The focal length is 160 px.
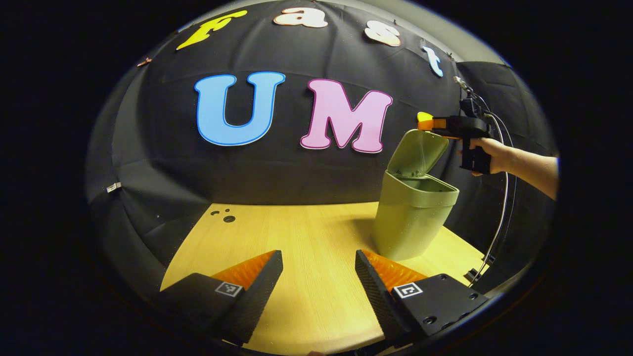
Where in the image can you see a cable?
(501, 212)

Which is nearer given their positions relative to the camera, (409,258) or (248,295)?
(248,295)

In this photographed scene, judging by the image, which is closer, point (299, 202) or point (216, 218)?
point (216, 218)

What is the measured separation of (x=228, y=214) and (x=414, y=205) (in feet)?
2.258

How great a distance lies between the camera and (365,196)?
0.755 meters

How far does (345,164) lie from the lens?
643mm

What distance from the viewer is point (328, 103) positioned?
0.487 m

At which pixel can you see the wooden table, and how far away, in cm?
(296, 233), 54.4 cm

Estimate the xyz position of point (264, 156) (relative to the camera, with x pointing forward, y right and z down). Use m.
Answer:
(0.558, -0.196, -0.113)

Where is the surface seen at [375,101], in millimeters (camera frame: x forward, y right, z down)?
(509, 225, -362)

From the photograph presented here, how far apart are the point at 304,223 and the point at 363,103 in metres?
0.576

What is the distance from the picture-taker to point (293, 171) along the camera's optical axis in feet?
2.029

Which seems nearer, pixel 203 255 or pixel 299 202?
pixel 203 255

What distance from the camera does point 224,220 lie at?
55.7cm

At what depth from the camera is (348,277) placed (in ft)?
1.169

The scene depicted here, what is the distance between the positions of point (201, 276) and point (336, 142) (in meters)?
0.591

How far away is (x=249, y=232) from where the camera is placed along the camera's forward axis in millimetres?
515

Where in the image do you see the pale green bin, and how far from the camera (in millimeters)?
(411,225), 349 millimeters

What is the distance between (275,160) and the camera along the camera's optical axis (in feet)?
1.897

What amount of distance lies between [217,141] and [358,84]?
0.567 meters
